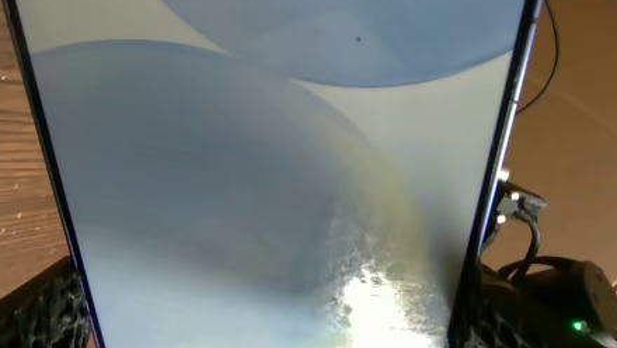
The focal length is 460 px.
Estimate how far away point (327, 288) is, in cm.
8.8
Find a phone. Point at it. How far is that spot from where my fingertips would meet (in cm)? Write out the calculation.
Where the fingertips would meet: pixel (276, 283), depth ~ 9.5 cm
Phone: pixel (272, 63), depth ~ 6.9 cm
Ahead = object depth - fingertip depth = 6.9 - 9.5 = -2.6 cm
Right of the fingertips ~ 0.0 cm
Down from the fingertips ~ -4.2 cm
Distance = sqrt(ahead**2 + right**2 + down**2) = sqrt((-2.6)**2 + 0.0**2 + (-4.2)**2) = 4.9 cm
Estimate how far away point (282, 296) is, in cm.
9.0
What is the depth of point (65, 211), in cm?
8.2
